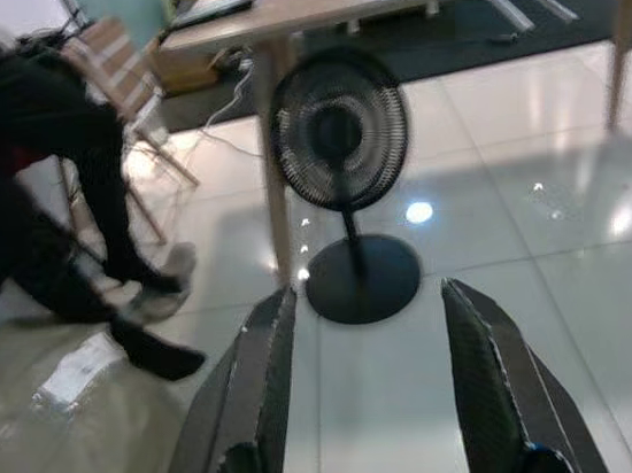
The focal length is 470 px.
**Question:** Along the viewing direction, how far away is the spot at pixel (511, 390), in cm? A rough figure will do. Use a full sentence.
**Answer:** In this image, the depth of the spot at pixel (511, 390) is roughly 7 centimetres.

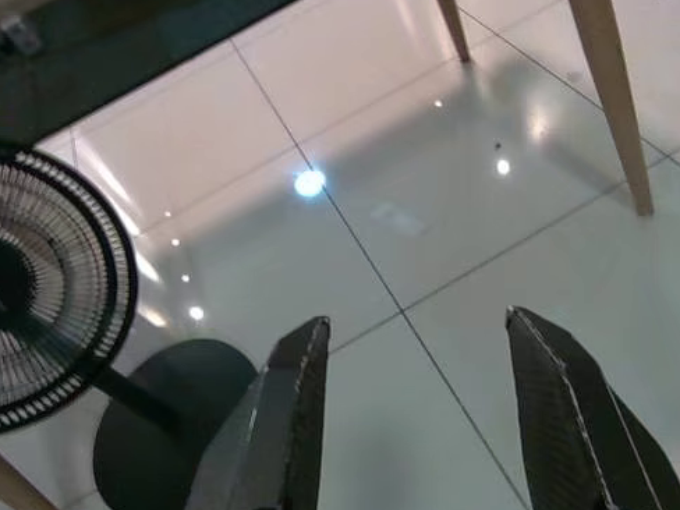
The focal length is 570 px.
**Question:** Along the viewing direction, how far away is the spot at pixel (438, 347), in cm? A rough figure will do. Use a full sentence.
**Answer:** In this image, the depth of the spot at pixel (438, 347) is roughly 95 centimetres.

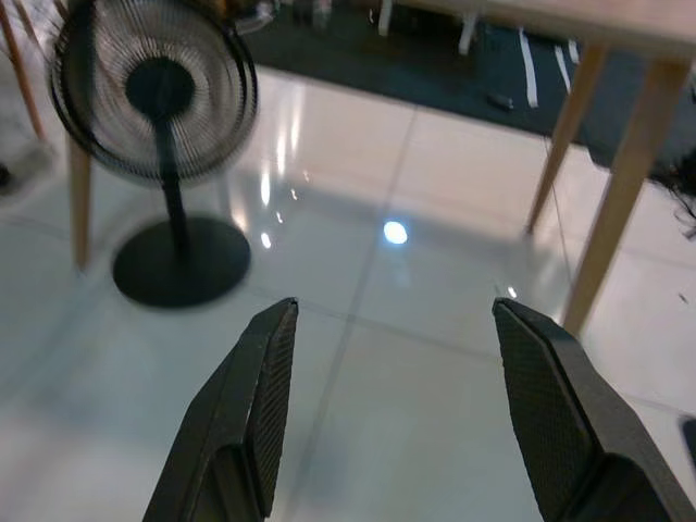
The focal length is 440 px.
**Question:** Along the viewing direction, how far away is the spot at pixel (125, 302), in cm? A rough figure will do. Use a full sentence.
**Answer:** In this image, the depth of the spot at pixel (125, 302) is roughly 93 centimetres.

